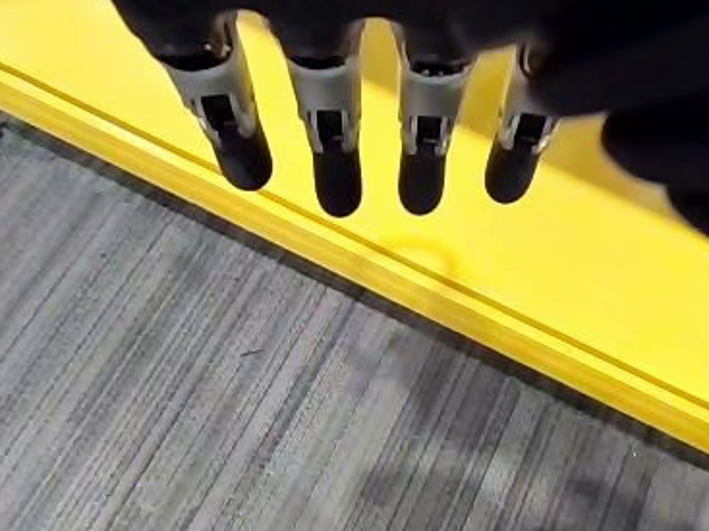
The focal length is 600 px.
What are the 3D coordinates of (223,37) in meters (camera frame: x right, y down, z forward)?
(-0.022, -0.037, 0.107)

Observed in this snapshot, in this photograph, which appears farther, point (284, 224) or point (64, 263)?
point (64, 263)

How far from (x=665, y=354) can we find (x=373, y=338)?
0.294 m

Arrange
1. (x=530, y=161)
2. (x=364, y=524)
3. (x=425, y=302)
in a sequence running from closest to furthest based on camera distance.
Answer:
1. (x=530, y=161)
2. (x=425, y=302)
3. (x=364, y=524)

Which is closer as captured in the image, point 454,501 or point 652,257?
point 652,257

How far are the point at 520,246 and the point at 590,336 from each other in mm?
86

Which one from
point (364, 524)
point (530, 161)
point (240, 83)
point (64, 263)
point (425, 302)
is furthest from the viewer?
point (64, 263)

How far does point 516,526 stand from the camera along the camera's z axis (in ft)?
1.833

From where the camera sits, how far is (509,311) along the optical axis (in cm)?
43.7

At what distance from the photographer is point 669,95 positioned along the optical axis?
77 mm

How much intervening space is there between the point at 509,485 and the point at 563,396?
0.359 feet

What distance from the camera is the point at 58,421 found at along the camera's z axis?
0.596 meters

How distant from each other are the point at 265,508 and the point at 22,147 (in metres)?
0.488

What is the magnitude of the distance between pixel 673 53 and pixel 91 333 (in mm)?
645

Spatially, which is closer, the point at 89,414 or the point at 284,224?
the point at 284,224

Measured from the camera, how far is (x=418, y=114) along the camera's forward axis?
5.98 inches

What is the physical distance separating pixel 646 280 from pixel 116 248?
52.6cm

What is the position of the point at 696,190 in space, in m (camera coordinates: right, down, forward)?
(0.049, -0.011, 0.085)

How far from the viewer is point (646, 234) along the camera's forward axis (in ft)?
1.523

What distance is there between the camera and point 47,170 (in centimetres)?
71.1

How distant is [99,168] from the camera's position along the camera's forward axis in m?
0.711

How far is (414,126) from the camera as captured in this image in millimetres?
159

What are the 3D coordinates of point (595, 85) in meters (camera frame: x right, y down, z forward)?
(0.032, -0.023, 0.081)
